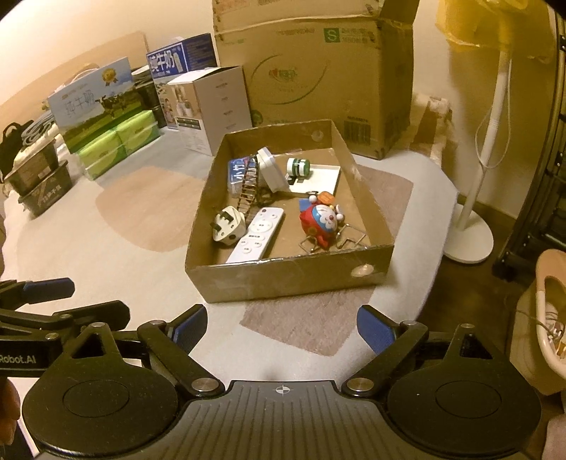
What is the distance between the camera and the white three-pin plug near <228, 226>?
341 millimeters
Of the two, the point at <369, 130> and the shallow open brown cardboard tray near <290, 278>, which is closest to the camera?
the shallow open brown cardboard tray near <290, 278>
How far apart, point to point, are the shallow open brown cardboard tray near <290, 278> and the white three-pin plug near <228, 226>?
123 millimeters
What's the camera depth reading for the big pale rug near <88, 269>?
361 millimeters
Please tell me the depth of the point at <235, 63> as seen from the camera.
493 millimeters
